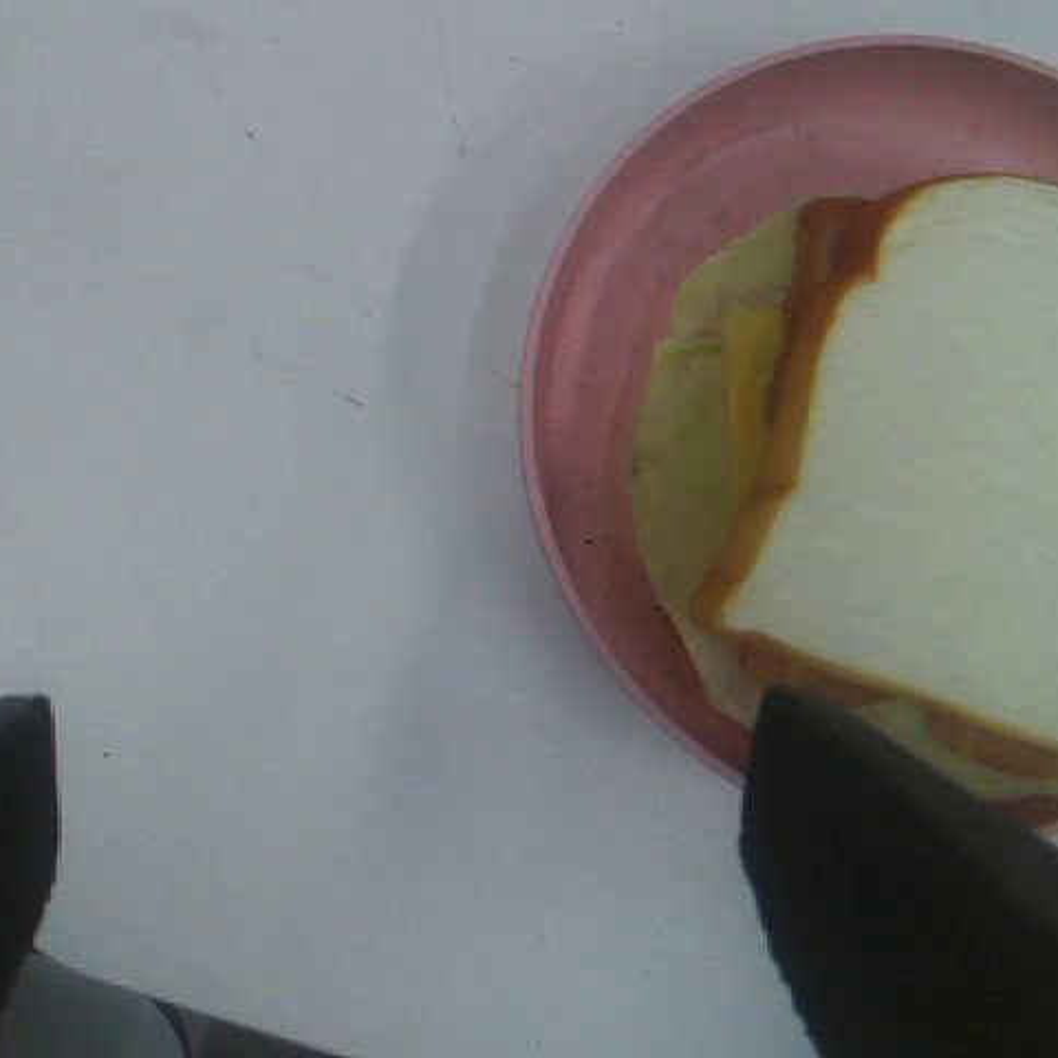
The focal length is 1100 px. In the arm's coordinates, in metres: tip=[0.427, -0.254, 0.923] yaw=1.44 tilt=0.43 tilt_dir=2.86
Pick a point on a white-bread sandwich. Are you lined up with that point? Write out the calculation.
White-bread sandwich: at (931, 463)
Where the gripper would land: (342, 641)
Gap right in the image ≈ 0.136 m
Gap up in the image ≈ 0.045 m
Image right, in the arm's axes = (cos(yaw), sin(yaw)) = (cos(1.44), sin(1.44)) = (0.130, 0.991)
Image up, in the arm's axes = (-sin(yaw), cos(yaw)) = (-0.991, 0.130)
Move = gap right × image right + gap up × image up = 0.136 × (0.130, 0.991) + 0.045 × (-0.991, 0.130) = (-0.027, 0.141) m
Goal = tip + move = (0.427, -0.254) + (-0.027, 0.141) = (0.400, -0.113) m
Length of the move = √((-0.027)² + 0.141²) = 0.144 m
Lined up (within 0.02 m)? 0.144 ≥ 0.02, so no
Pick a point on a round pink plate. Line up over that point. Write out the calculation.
Round pink plate: at (578, 331)
Where the gripper would land: (342, 641)
Gap right in the image ≈ 0.064 m
Gap up in the image ≈ 0.085 m
Image right, in the arm's axes = (cos(yaw), sin(yaw)) = (cos(1.44), sin(1.44)) = (0.130, 0.991)
Image up, in the arm's axes = (-sin(yaw), cos(yaw)) = (-0.991, 0.130)
Move = gap right × image right + gap up × image up = 0.064 × (0.130, 0.991) + 0.085 × (-0.991, 0.130) = (-0.076, 0.074) m
Goal = tip + move = (0.427, -0.254) + (-0.076, 0.074) = (0.351, -0.180) m
Length of the move = √((-0.076)² + 0.074²) = 0.106 m
Lined up already (within 0.02 m)? 0.106 ≥ 0.02, so no
